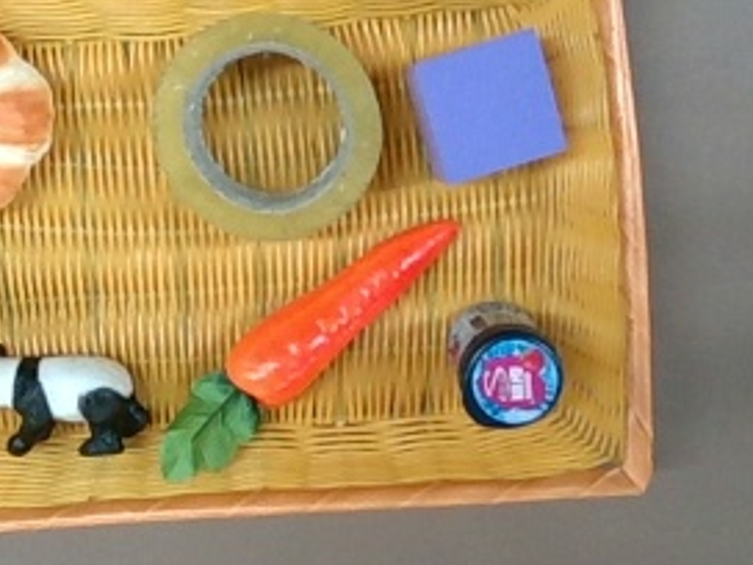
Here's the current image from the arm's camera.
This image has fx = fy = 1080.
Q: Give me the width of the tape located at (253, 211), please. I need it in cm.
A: 11.1 cm
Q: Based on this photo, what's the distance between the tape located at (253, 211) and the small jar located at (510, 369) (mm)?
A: 149 mm
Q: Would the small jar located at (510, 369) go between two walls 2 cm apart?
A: nope
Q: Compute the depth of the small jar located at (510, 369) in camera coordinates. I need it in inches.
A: 19.7 in
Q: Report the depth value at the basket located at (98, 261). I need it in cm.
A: 58.5 cm
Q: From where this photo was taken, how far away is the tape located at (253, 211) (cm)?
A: 53.8 cm
